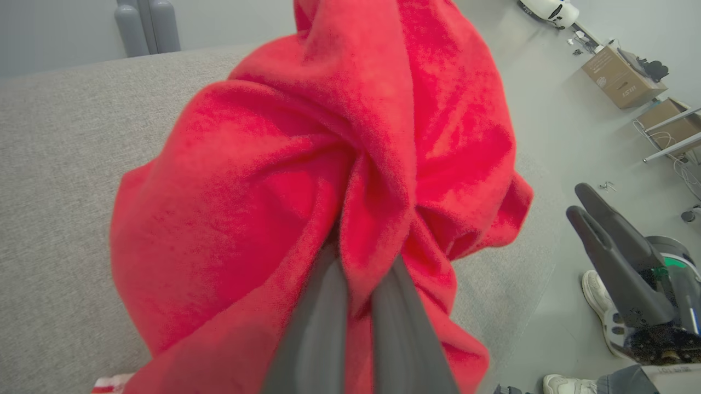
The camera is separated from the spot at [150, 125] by 0.207 metres.
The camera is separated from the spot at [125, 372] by 0.141 metres.
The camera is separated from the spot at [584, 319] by 0.750 metres.
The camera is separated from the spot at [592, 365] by 0.674 metres.
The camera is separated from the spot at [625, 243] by 0.174 metres.
